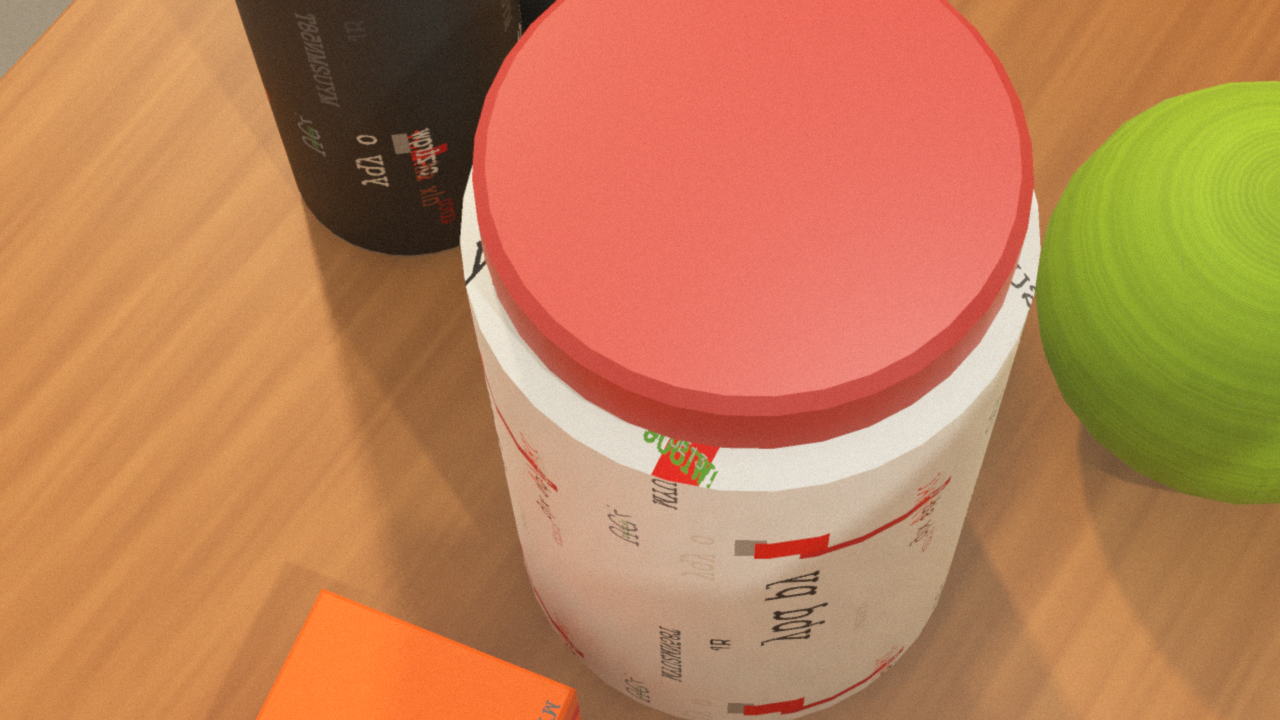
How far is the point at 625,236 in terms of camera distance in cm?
29.3

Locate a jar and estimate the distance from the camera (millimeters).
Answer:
[746, 330], 286 millimeters

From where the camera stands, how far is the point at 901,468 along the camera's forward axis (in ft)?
1.000

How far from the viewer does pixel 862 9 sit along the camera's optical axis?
0.308 meters

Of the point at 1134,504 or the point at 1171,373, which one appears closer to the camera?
the point at 1171,373

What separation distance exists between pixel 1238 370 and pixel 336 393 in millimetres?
182

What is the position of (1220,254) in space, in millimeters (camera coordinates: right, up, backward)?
(101, 18, -370)

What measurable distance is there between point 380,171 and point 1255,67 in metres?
0.197

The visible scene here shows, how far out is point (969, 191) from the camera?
0.967 ft

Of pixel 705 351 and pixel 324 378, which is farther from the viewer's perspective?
pixel 324 378

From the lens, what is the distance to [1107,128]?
0.465m

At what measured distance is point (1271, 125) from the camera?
0.381 meters

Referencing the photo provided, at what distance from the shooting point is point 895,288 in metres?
0.289

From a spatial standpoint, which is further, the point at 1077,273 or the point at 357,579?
the point at 357,579

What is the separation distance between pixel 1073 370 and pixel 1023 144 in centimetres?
10.5

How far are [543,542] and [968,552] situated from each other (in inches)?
3.99

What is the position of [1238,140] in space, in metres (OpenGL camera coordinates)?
(0.107, 0.039, -0.380)

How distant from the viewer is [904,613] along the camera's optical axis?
37.9cm
